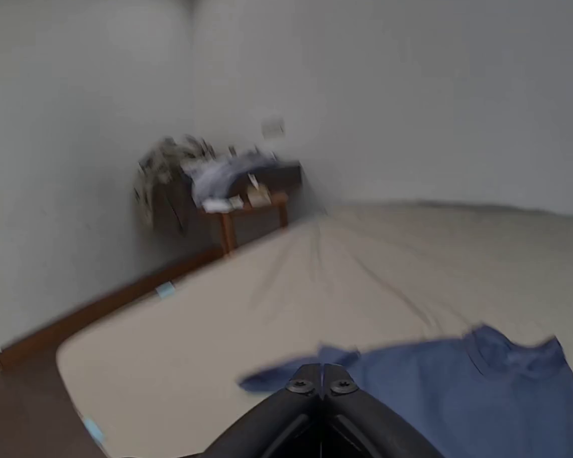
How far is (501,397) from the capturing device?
25.6 cm

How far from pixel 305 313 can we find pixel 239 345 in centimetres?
15.0

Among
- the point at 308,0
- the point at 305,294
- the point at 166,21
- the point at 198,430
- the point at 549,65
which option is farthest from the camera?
the point at 166,21

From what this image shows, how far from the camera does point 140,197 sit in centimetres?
168.6

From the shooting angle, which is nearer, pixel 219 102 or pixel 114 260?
pixel 114 260

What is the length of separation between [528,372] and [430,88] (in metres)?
1.326

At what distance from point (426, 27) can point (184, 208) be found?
158.0 cm

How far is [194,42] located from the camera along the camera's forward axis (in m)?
1.974

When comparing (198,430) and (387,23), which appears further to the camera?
(387,23)

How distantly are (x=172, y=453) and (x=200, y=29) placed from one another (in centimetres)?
256.5

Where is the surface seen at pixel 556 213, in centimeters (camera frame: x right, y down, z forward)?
(127.5, -9.1, 94.6)

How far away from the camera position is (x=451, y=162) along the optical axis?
1.219 metres

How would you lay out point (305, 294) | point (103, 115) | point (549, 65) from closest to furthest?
point (305, 294), point (549, 65), point (103, 115)

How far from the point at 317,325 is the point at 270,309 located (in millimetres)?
121

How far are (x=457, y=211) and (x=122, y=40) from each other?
7.708ft

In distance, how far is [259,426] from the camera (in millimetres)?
66

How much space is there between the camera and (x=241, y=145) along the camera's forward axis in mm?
1945

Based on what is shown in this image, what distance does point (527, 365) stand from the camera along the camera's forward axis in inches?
11.29

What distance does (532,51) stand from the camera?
2.674 ft

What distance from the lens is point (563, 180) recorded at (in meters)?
0.892

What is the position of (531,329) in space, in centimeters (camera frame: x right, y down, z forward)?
(42.7, 17.9, 35.7)

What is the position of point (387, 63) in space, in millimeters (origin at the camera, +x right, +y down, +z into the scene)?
(495, -866, 1256)

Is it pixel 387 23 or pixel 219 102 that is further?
pixel 219 102
